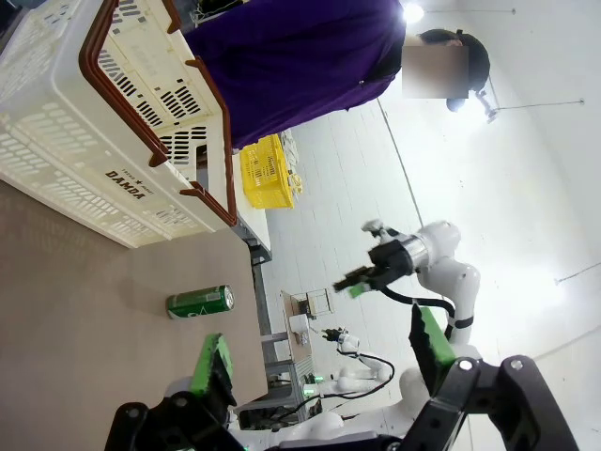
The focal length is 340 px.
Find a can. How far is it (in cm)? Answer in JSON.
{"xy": [199, 302], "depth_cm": 62.8}
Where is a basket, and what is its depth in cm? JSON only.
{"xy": [84, 159], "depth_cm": 30.6}
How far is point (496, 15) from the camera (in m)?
4.359
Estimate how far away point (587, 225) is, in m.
3.432
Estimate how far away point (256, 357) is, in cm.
115.3
